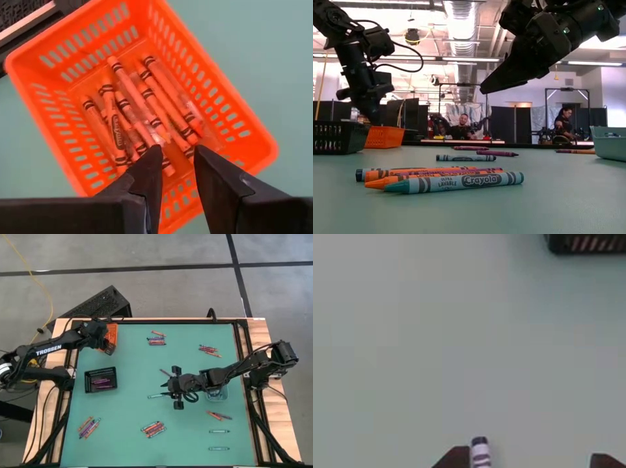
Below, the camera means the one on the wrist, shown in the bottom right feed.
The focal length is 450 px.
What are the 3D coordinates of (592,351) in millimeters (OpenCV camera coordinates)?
(75, 0, 267)

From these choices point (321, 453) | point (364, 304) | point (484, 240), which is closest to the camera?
point (321, 453)

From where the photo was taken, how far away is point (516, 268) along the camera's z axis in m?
0.316

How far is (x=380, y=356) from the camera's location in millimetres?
255

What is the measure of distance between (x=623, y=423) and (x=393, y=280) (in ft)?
0.563

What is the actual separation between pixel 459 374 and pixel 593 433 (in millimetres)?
80

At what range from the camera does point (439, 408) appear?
23.2 centimetres

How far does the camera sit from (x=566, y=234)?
31.8 cm

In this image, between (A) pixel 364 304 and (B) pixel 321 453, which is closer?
(B) pixel 321 453

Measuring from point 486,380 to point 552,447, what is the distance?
54 mm

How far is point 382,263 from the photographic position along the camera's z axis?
31.0 cm

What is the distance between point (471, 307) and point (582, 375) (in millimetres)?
83

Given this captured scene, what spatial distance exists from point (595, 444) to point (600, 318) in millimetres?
99

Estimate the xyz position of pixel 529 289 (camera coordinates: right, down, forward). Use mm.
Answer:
(40, -41, 302)

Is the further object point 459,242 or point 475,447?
point 459,242

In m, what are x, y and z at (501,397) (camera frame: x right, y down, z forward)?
(0.018, 0.026, 0.240)

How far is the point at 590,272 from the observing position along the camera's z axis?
12.53 inches

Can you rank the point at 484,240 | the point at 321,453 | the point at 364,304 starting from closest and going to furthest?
the point at 321,453 → the point at 364,304 → the point at 484,240

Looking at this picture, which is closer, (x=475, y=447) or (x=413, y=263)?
(x=475, y=447)

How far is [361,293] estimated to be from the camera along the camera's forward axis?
0.289 metres

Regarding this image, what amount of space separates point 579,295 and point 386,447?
167 mm

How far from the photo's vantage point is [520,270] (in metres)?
0.316

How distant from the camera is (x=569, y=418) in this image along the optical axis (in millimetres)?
231
